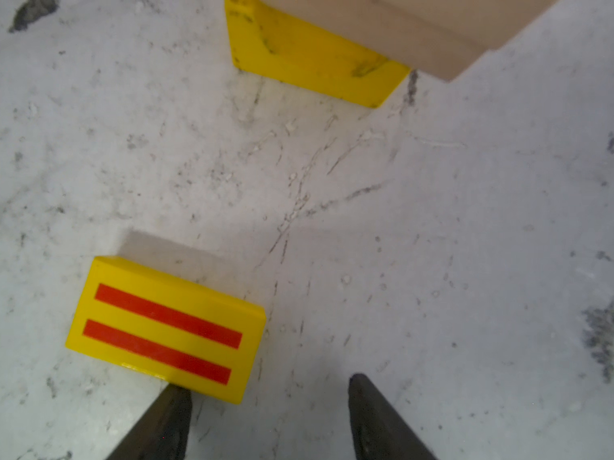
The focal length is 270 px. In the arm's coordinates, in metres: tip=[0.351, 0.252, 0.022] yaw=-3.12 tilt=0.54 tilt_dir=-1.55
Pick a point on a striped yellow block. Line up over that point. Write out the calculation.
Striped yellow block: at (165, 331)
Spot straight below the gripper: (264, 382)
Offset right in the picture: about -0.031 m
Offset up in the picture: about 0.022 m
Picture right, in the arm's axes = (cos(yaw), sin(yaw)) = (cos(-3.12), sin(-3.12)) = (-1.000, -0.022)
Picture up, in the arm's axes = (-sin(yaw), cos(yaw)) = (0.022, -1.000)
Move = offset right * picture right + offset up * picture up = -0.031 * (-1.000, -0.022) + 0.022 * (0.022, -1.000) = (0.031, -0.021) m
Goal = tip + move = (0.351, 0.252) + (0.031, -0.021) = (0.382, 0.231) m
Length of the move = sqrt(0.031^2 + (-0.021)^2) = 0.037 m
Lined up before the move (within 0.02 m)? 0.037 >= 0.02, so no
